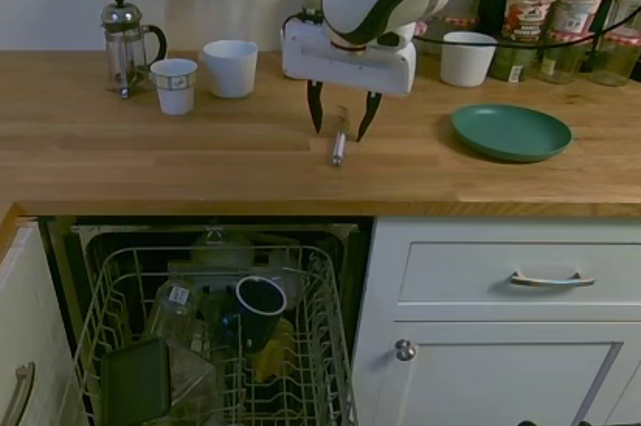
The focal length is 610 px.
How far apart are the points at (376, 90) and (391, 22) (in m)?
0.198
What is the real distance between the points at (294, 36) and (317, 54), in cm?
4.4
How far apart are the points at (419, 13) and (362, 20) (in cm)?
9.4
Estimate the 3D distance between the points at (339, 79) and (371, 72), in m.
0.052
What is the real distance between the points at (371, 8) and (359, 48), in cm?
19.0
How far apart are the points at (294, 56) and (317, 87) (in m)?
0.062
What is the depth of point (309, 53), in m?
0.930
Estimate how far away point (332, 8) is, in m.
0.730
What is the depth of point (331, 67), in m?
0.929
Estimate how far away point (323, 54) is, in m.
0.923
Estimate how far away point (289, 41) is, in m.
0.927
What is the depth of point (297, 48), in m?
0.930
